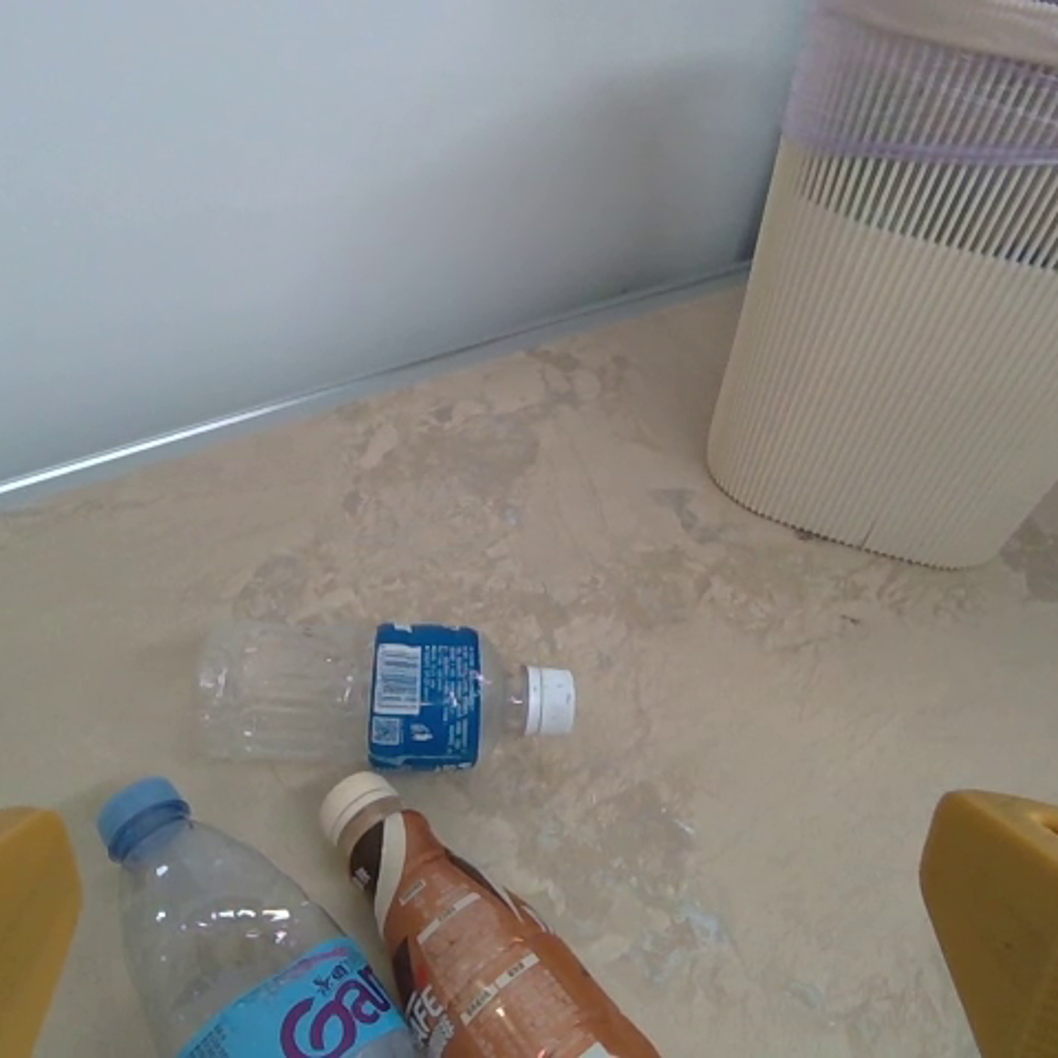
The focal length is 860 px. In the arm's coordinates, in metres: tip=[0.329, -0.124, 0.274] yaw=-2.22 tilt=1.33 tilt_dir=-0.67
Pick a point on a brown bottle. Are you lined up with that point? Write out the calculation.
Brown bottle: pixel (488, 981)
Going straight down, the gripper lands: below the picture
Gap right in the picture ≈ 0.018 m
Gap up in the picture ≈ 0.067 m
Picture right, in the arm's axes = (cos(yaw), sin(yaw)) = (cos(-2.22), sin(-2.22)) = (-0.605, -0.797)
Picture up, in the arm's axes = (-sin(yaw), cos(yaw)) = (0.797, -0.605)
Move = gap right × picture right + gap up × picture up = 0.018 × (-0.605, -0.797) + 0.067 × (0.797, -0.605) = (0.043, -0.055) m
Target = tip + move = (0.329, -0.124) + (0.043, -0.055) = (0.372, -0.179) m
Length of the move = √(0.043² + (-0.055)²) = 0.070 m
Lined up (within 0.02 m)? 0.070 ≥ 0.02, so no
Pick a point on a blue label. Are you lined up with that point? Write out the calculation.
Blue label: pixel (426, 710)
Going straight down, the gripper lands: below the picture
Gap right in the picture ≈ -0.007 m
Gap up in the picture ≈ 0.172 m
Picture right, in the arm's axes = (cos(yaw), sin(yaw)) = (cos(-2.22), sin(-2.22)) = (-0.605, -0.797)
Picture up, in the arm's axes = (-sin(yaw), cos(yaw)) = (0.797, -0.605)
Move = gap right × picture right + gap up × picture up = -0.007 × (-0.605, -0.797) + 0.172 × (0.797, -0.605) = (0.141, -0.098) m
Target = tip + move = (0.329, -0.124) + (0.141, -0.098) = (0.470, -0.222) m
Length of the move = √(0.141² + (-0.098)²) = 0.172 m
Lined up (within 0.02 m)? 0.172 ≥ 0.02, so no
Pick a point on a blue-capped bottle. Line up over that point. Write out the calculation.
Blue-capped bottle: pixel (243, 970)
Going straight down, the gripper lands: below the picture
Gap right in the picture ≈ -0.062 m
Gap up in the picture ≈ 0.071 m
Picture right, in the arm's axes = (cos(yaw), sin(yaw)) = (cos(-2.22), sin(-2.22)) = (-0.605, -0.797)
Picture up, in the arm's axes = (-sin(yaw), cos(yaw)) = (0.797, -0.605)
Move = gap right × picture right + gap up × picture up = -0.062 × (-0.605, -0.797) + 0.071 × (0.797, -0.605) = (0.094, 0.006) m
Target = tip + move = (0.329, -0.124) + (0.094, 0.006) = (0.423, -0.118) m
Length of the move = √(0.094² + 0.006²) = 0.094 m
Lined up before the move (within 0.02 m)? 0.094 ≥ 0.02, so no
